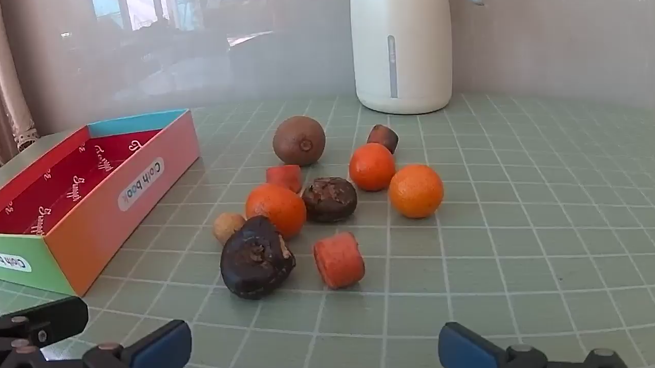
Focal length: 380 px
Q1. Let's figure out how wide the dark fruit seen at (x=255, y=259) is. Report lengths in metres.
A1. 0.044 metres

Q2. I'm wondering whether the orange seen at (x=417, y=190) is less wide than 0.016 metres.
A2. no

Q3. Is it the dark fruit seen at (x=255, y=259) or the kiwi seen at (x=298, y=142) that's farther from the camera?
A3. the kiwi

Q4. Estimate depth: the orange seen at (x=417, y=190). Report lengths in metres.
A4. 0.251 metres

